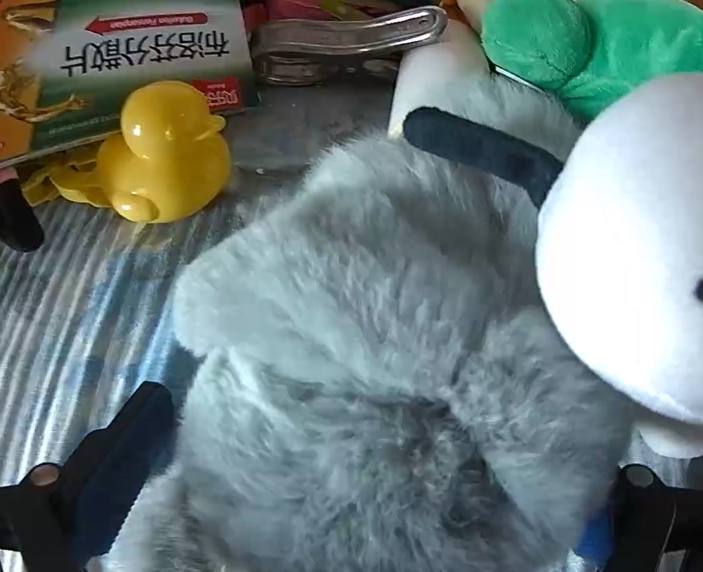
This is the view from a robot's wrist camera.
- the surface at (637, 508) camera depth: 0.06m
- the surface at (94, 506) depth (from camera): 0.06m
- distance camera to the surface at (589, 520): 0.06m
- distance from camera to the surface at (644, 523): 0.05m
- viewer distance to the surface at (634, 480): 0.07m
- depth at the surface at (106, 494): 0.07m
- the surface at (32, 487) depth: 0.06m
